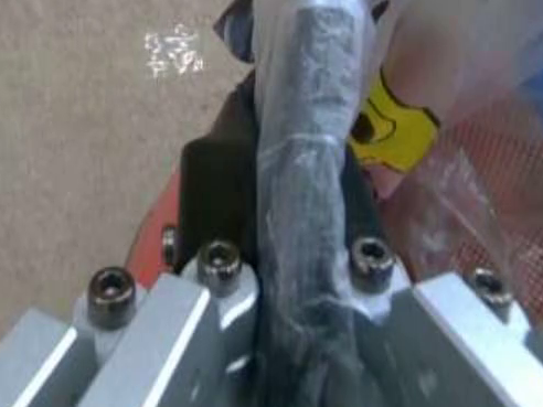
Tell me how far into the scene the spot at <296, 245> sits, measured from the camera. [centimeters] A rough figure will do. 10 centimetres
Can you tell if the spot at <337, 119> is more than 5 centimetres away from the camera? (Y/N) Y
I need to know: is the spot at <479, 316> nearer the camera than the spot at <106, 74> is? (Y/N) Y
